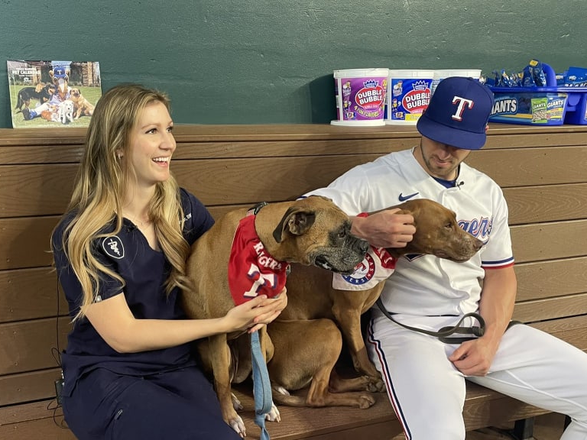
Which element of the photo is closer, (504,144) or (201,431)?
(201,431)

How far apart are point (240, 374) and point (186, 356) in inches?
12.4

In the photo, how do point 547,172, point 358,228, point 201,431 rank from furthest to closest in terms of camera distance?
point 547,172, point 358,228, point 201,431

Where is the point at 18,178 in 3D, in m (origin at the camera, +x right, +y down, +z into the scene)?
(-1.03, -0.16, 2.21)

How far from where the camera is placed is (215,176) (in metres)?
2.54

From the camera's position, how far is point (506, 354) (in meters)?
2.41

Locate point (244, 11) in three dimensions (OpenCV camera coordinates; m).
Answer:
(-0.25, -1.06, 3.04)

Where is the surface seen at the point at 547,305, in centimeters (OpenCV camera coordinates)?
(136, 46, 331)

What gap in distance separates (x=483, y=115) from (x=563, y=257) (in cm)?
139

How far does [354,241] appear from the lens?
1916 mm

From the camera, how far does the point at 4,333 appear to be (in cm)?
227

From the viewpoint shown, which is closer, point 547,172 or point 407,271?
point 407,271

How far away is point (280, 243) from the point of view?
1.88 m

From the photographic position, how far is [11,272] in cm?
224

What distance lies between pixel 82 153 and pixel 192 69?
95cm

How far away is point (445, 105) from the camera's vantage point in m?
2.29

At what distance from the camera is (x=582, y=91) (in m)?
3.23

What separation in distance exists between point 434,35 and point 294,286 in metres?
1.87

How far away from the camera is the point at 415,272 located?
2.44m

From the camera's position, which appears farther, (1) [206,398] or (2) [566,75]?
(2) [566,75]

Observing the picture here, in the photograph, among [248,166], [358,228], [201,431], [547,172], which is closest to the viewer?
[201,431]

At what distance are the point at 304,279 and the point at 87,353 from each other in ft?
2.99

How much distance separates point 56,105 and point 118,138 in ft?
3.13
